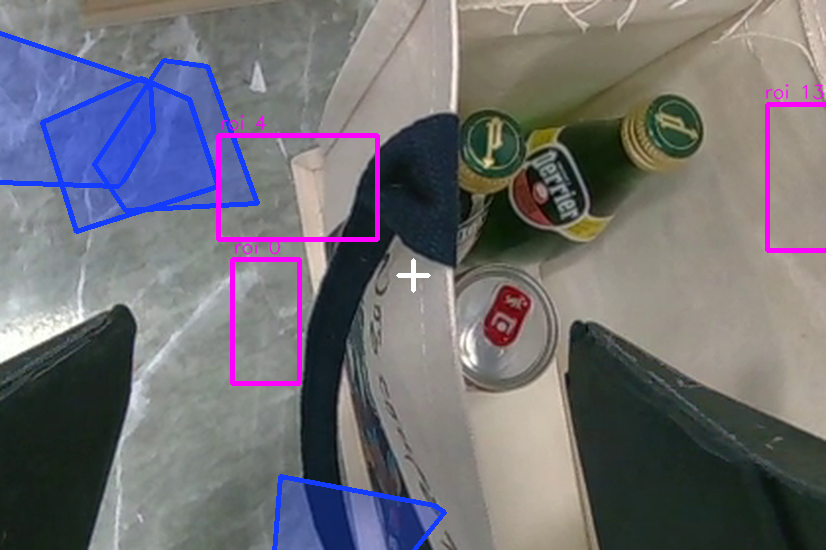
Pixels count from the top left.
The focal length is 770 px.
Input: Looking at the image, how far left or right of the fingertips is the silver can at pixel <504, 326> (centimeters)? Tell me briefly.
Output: That's 5.6 centimetres right.
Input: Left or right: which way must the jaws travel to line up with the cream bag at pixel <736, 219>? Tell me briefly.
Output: Right, as far as I can tell.
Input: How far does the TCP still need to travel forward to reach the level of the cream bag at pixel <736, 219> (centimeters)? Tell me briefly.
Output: It's 12.7 centimetres.
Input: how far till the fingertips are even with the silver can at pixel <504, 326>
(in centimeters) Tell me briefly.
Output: About 9.3 centimetres, forward only.
